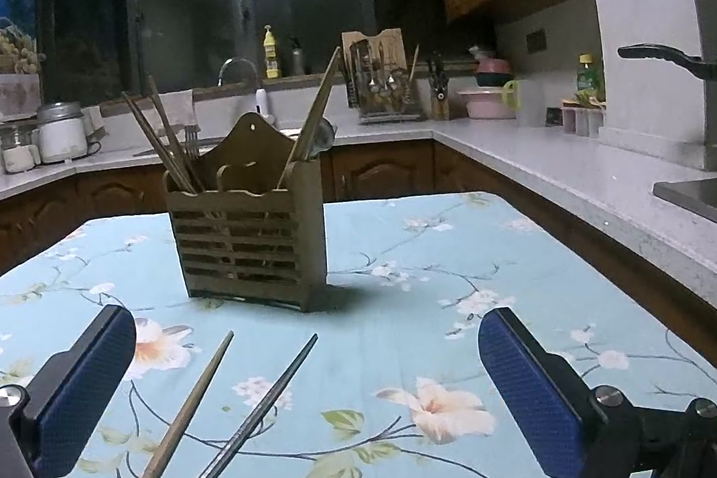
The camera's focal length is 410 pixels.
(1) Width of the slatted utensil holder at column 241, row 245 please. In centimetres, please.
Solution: Approx. 15.7 centimetres.
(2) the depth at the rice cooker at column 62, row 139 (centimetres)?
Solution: Approx. 176.7 centimetres.
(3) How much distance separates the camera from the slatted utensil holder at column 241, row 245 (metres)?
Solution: Approx. 0.387 metres.
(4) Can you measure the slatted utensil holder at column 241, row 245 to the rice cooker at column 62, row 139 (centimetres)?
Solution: Approx. 180.3 centimetres.
